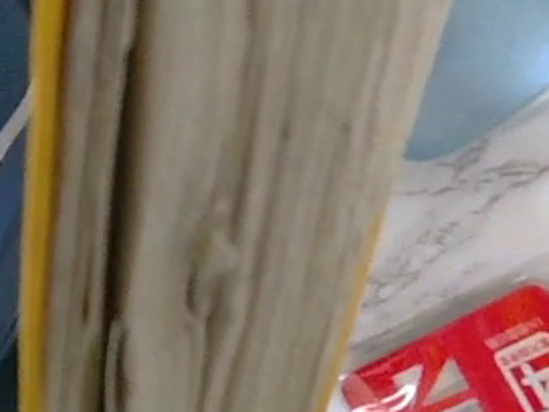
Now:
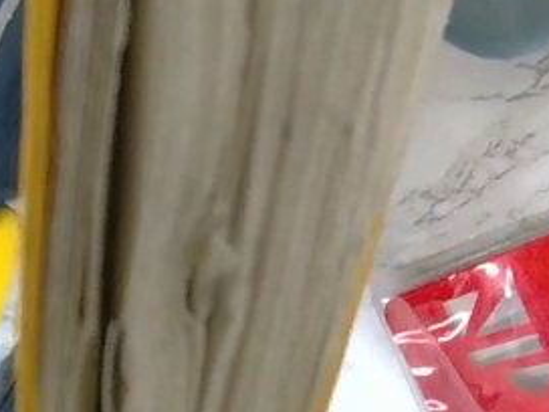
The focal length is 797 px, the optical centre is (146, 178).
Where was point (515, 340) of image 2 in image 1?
[457, 405]
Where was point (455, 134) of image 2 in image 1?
[390, 225]
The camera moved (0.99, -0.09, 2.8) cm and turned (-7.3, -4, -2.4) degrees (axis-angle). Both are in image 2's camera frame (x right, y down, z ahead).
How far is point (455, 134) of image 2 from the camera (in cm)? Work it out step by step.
Same point in image 1: (390, 225)
Lens distortion: small
Without the rotation = (390, 225) rotated by (7.3, 4, 2.4) degrees = (452, 135)
Shift in x = 452 − 455 = -3 px, too small to triangulate
Depth ≈ 23.7 cm
